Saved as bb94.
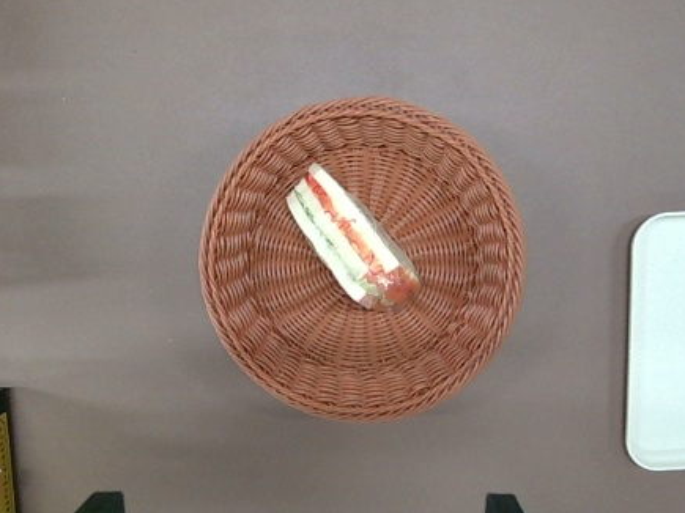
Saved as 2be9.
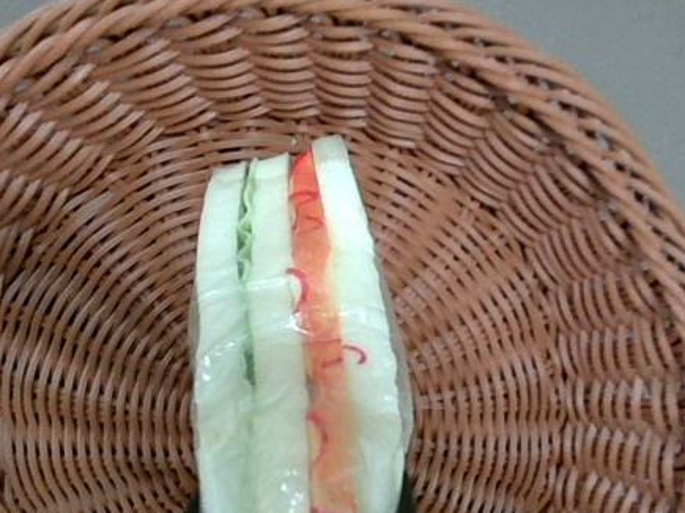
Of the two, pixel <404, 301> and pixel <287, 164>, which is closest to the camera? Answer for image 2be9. Pixel <287, 164>
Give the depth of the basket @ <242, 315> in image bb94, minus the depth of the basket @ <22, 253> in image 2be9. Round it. 36 cm
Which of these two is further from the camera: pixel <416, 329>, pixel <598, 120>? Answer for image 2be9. Pixel <416, 329>
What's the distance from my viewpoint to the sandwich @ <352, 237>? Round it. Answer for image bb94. 50 cm
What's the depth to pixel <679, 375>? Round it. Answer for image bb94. 60 cm
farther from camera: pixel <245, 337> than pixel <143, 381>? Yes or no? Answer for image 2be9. No
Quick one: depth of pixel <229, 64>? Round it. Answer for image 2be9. 20 cm
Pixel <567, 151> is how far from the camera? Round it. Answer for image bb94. 59 cm
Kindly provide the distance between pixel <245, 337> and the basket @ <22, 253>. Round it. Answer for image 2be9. 12 cm
